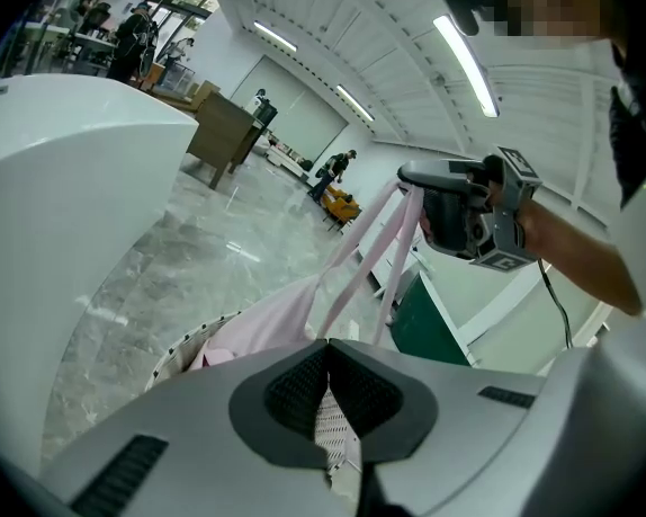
How far does the spot at pixel (236, 136) sit from the spot at pixel (268, 187), in cm?
142 cm

In terms of depth, which comes first from the camera: the spot at pixel (425, 144) or the spot at pixel (351, 337)?
the spot at pixel (351, 337)

need distance the spot at pixel (266, 136) to the spot at pixel (425, 144)
I need it in cm.
445 cm

Estimate the extra distance from the camera to the spot at pixel (266, 136) compared with the spot at pixel (268, 187). I need it in cm.
184 cm

Let me know the depth of the spot at pixel (236, 136). I need it in cm.
116 cm

Looking at this photo, is the spot at pixel (225, 269) or the spot at pixel (454, 282) farther from where the picture was taken?
the spot at pixel (454, 282)

Estimate the true distance between the spot at pixel (454, 282) and the spot at pixel (351, 337). I need it in cm.
184 cm

